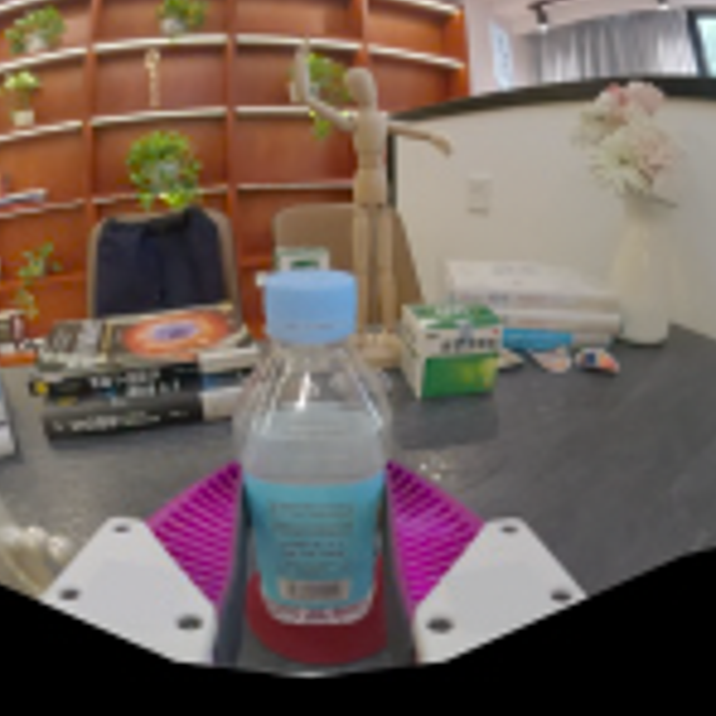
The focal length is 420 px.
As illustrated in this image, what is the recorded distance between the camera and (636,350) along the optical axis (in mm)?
525

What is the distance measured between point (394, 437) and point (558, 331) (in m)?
0.290

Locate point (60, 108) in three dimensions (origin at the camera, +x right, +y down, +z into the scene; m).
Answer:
(-1.620, -1.314, 1.574)

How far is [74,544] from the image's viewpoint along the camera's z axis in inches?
8.15

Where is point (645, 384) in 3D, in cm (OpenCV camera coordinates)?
(35.5, 4.8, 42.8)

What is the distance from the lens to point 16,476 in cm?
24.7

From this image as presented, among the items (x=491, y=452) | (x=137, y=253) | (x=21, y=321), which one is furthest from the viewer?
(x=21, y=321)

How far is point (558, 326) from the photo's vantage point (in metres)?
0.504

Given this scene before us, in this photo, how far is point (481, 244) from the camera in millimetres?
1044

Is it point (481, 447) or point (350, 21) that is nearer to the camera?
point (481, 447)

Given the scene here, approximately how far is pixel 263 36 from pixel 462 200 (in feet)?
5.529

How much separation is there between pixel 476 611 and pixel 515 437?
12.19 inches

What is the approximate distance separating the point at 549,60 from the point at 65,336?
3001 millimetres

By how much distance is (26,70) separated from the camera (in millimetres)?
1365

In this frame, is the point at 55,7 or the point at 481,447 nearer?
the point at 481,447

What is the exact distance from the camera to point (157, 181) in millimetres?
1806

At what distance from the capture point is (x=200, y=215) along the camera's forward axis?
2.867ft
